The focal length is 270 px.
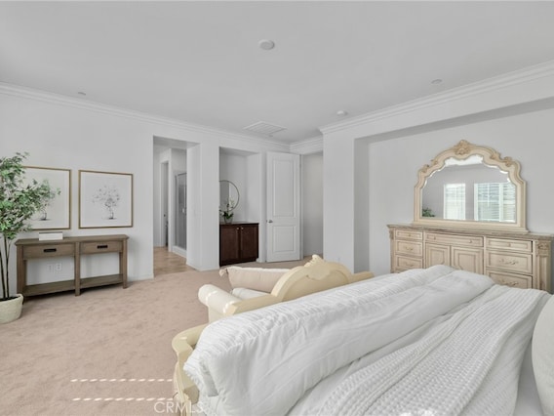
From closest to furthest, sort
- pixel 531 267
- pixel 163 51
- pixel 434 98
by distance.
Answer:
pixel 163 51 → pixel 531 267 → pixel 434 98

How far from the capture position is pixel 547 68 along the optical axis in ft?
9.23

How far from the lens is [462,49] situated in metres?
2.55

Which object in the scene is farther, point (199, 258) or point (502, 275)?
point (199, 258)

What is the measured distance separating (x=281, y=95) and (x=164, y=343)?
309 cm

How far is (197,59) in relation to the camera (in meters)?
2.69

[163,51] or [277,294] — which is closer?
[277,294]

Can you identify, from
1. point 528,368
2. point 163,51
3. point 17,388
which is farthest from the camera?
point 163,51

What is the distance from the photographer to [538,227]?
3280 millimetres

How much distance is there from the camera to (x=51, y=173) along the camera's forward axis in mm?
3568

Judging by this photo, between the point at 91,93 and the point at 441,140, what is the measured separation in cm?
485

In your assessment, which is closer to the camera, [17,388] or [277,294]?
[277,294]

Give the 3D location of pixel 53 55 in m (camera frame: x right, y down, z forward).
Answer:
(-2.16, -1.48, 2.61)

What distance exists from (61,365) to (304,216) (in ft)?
17.3

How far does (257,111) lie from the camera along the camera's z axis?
422 cm

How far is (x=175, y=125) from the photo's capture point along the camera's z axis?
4628 mm

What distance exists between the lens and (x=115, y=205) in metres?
4.06

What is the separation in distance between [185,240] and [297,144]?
346cm

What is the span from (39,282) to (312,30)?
4.39 metres

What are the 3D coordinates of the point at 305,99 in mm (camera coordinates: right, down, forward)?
(388, -1471, 3707)

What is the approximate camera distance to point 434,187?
4101 mm

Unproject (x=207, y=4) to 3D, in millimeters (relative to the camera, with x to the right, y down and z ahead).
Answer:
(-507, -1475, 1978)

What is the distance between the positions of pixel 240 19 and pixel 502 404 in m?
2.61
